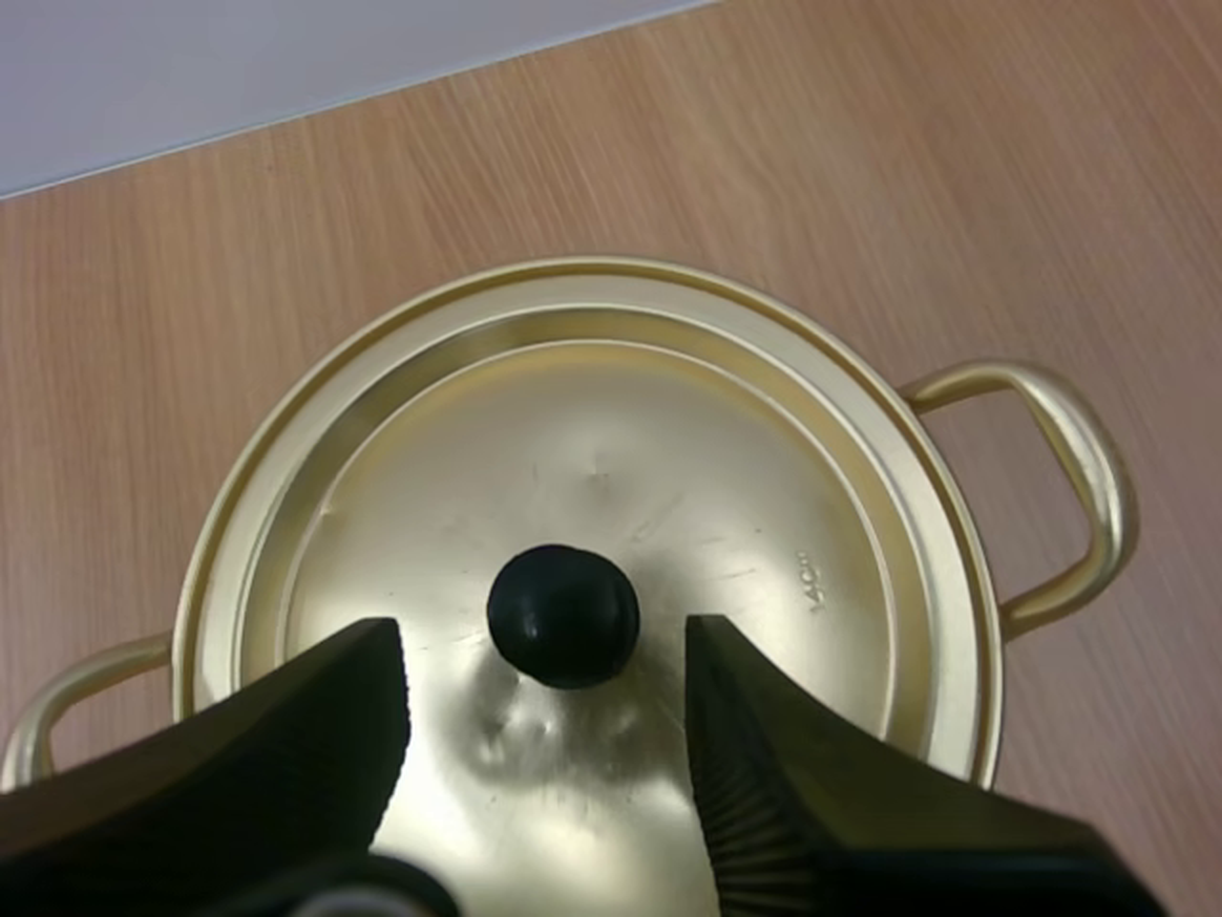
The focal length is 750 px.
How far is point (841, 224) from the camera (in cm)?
25.0
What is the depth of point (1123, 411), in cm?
22.9
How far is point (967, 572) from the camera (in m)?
0.151
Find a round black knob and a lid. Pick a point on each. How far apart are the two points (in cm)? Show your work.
Round black knob: pixel (562, 602), depth ≈ 12.8 cm
Lid: pixel (638, 415), depth ≈ 16.9 cm
Offset across the image ≈ 3.7 cm
Depth offset = 16.9 − 12.8 = 4.1 cm
Distance = √(offset across the image² + depth offset²) = √(3.7² + 4.1²) = 5.5 cm
